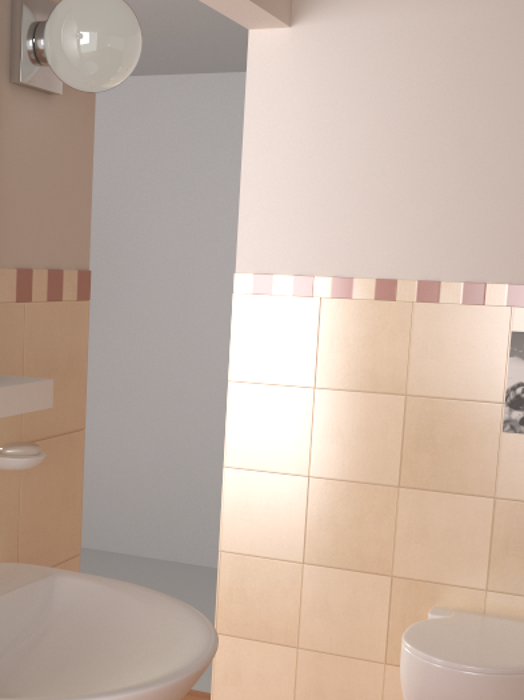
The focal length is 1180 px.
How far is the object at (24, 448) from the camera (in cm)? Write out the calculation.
Endpoints: (0, 451), (41, 449)
Real size ≈ 7.5 cm
Size in the image = sqrt((41 - 0)^2 + (451 - 449)^2) = 41 px
Distance = focal length * real size / size in the image = 1180 * 7.5 / 41 = 215.9 cm
